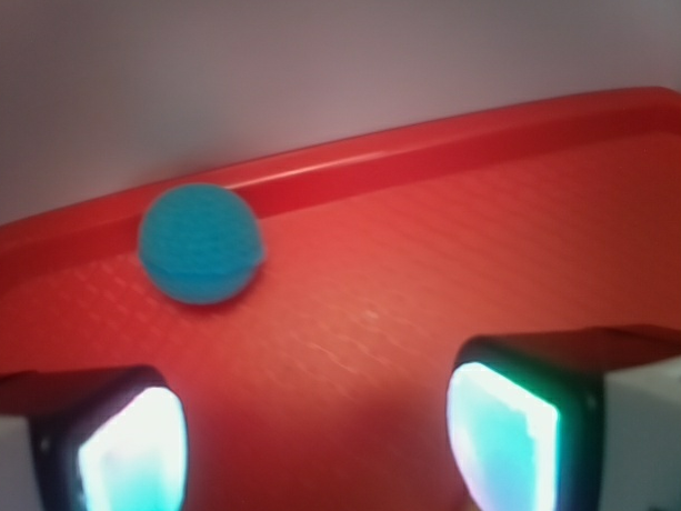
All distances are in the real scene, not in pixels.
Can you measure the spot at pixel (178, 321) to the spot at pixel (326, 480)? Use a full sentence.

The spot at pixel (178, 321) and the spot at pixel (326, 480) are 3.2 inches apart.

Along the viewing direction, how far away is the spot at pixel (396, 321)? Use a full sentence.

The depth of the spot at pixel (396, 321) is 5.7 inches.

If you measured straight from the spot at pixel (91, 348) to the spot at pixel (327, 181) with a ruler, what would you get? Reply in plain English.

Straight-line distance, the spot at pixel (91, 348) to the spot at pixel (327, 181): 4.6 inches.

